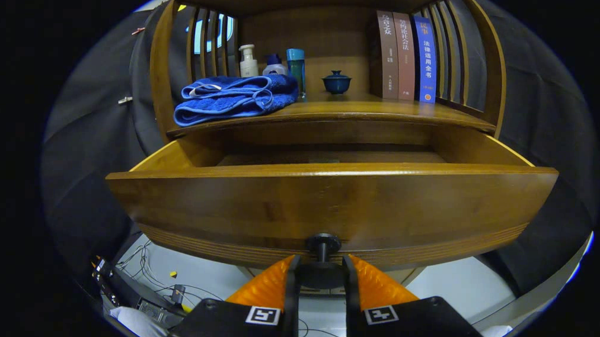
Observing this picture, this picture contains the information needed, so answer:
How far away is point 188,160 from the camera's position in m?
0.306

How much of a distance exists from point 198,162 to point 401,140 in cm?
41.5

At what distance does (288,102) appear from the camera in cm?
30.4

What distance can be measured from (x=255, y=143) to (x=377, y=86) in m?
0.324

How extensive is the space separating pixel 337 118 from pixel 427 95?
0.273m

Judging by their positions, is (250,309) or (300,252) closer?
(250,309)

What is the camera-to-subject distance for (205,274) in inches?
32.06

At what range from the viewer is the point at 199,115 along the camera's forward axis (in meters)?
0.259

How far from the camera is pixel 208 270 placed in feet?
2.738

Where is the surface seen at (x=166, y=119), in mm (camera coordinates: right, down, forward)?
(-229, -100, 263)

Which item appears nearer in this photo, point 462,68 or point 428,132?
point 462,68

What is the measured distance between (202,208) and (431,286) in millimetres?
939

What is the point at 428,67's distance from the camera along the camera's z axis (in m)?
0.287

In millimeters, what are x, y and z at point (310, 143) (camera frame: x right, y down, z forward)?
(23, -63, 415)

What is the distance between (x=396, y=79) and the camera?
32.8 cm

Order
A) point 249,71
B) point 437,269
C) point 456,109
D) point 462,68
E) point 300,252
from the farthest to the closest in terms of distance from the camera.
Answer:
point 437,269 → point 249,71 → point 456,109 → point 462,68 → point 300,252

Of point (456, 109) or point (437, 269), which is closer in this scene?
point (456, 109)

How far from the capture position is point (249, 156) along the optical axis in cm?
40.4

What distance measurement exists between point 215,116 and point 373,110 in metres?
0.217

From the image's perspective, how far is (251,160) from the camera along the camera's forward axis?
0.382 meters

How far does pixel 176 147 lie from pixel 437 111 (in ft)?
1.396

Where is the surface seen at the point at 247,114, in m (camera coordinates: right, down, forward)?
(-0.072, -0.084, 0.248)

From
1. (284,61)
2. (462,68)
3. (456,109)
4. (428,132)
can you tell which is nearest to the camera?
(462,68)
